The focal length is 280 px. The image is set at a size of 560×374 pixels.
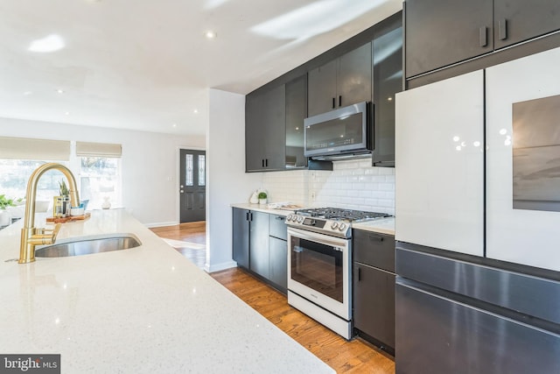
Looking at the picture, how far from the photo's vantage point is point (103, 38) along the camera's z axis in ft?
7.70

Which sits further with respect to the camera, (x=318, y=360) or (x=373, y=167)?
(x=373, y=167)

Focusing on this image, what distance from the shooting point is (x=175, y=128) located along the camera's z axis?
6445 millimetres

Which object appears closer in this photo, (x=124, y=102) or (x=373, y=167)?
(x=373, y=167)

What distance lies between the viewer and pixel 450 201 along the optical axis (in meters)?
1.41

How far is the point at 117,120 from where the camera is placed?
561cm

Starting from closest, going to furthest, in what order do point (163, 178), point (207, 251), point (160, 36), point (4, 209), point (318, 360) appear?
1. point (318, 360)
2. point (160, 36)
3. point (207, 251)
4. point (4, 209)
5. point (163, 178)

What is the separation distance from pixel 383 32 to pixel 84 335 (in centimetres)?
245

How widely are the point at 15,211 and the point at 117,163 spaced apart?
2403mm

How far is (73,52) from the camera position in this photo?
103 inches

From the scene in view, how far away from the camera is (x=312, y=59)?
9.30 feet

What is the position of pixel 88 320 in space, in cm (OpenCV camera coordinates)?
(-44, 31, 64)

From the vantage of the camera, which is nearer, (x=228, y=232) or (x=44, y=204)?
(x=228, y=232)

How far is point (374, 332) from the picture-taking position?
1.95 metres

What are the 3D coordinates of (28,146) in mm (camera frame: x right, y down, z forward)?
(-5048, -808, 5543)

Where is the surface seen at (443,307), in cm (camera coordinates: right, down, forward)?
(85, 63, 144)

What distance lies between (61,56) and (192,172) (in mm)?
5087

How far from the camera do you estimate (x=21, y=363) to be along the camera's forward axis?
0.50 m

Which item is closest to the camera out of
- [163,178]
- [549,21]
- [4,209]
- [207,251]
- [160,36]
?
[549,21]

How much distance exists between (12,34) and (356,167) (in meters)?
3.21

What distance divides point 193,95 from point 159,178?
383cm

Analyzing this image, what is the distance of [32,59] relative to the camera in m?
2.77

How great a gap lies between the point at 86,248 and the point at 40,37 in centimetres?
199
